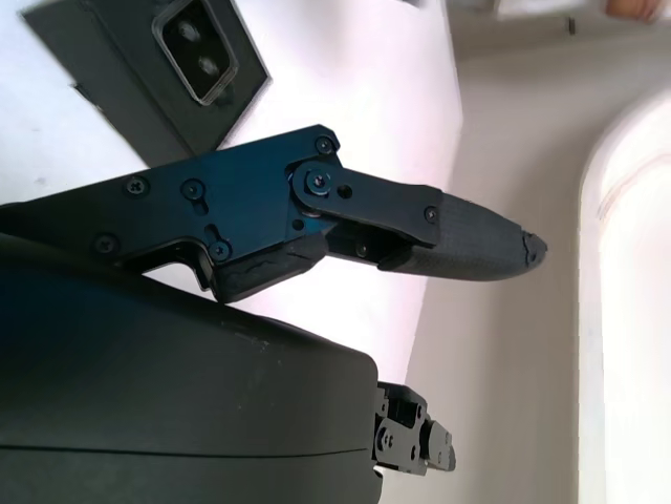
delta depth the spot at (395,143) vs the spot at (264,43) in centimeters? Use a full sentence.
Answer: Compared with the spot at (264,43), the spot at (395,143) is farther from the lens by 27.3 centimetres.
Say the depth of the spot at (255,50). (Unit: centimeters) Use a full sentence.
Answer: The estimated depth of the spot at (255,50) from the camera is 23.5 centimetres.
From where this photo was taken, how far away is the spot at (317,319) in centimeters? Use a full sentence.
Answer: The distance between the lens and the spot at (317,319) is 42.8 centimetres.
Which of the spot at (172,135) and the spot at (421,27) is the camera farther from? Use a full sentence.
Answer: Of the two, the spot at (172,135) and the spot at (421,27), the farther is the spot at (421,27).
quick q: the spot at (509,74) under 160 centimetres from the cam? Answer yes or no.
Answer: Yes.
